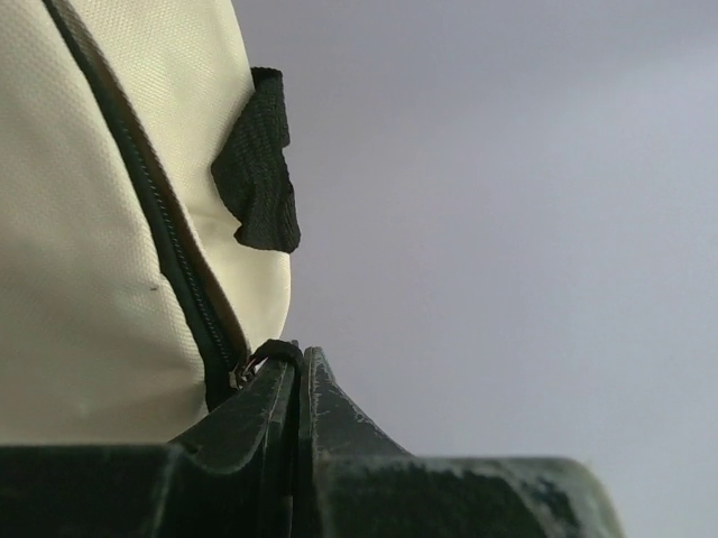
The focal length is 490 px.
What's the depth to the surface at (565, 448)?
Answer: 67 cm.
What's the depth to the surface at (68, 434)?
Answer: 15 cm.
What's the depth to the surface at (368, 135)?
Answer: 65 cm.
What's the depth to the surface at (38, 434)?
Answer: 15 cm.
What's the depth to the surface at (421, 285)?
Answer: 67 cm.
